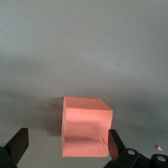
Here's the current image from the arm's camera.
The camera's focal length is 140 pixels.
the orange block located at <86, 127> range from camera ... 6.3 inches
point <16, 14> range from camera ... 7.3 inches
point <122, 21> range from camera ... 8.3 inches
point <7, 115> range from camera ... 7.9 inches
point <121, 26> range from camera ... 8.3 inches
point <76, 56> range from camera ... 8.1 inches
